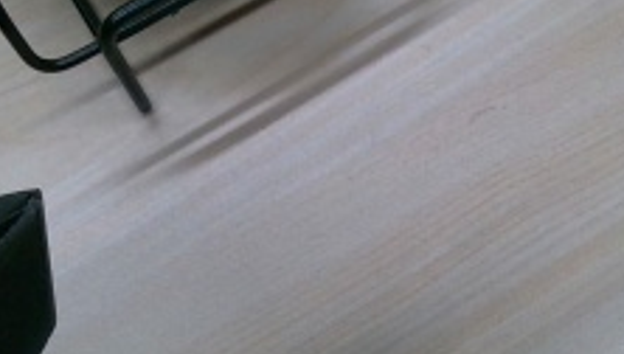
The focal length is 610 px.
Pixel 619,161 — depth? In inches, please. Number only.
6.8
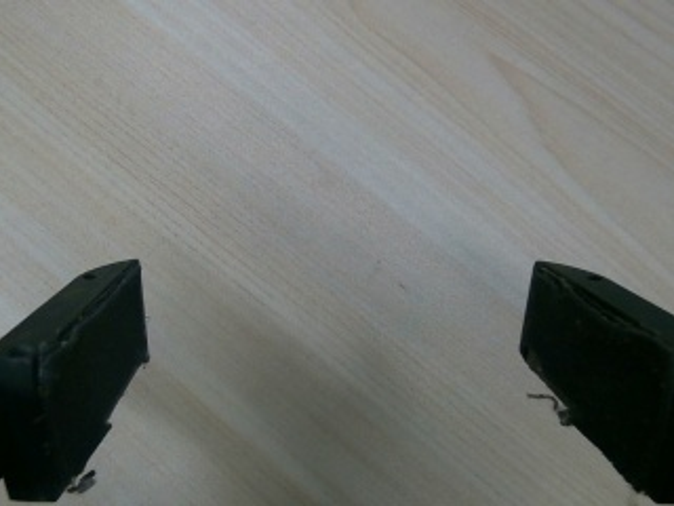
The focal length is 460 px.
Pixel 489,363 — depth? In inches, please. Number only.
5.6
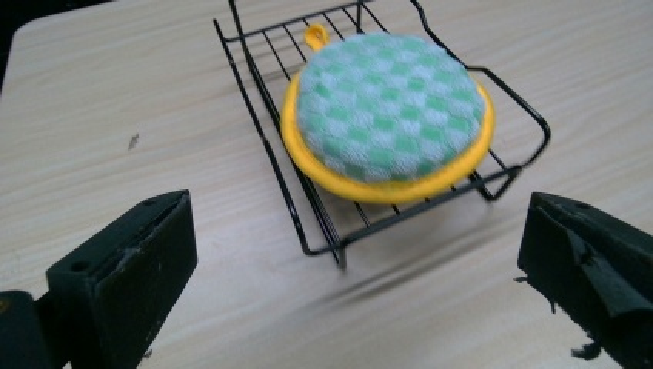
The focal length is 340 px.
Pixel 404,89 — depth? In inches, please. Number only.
7.2
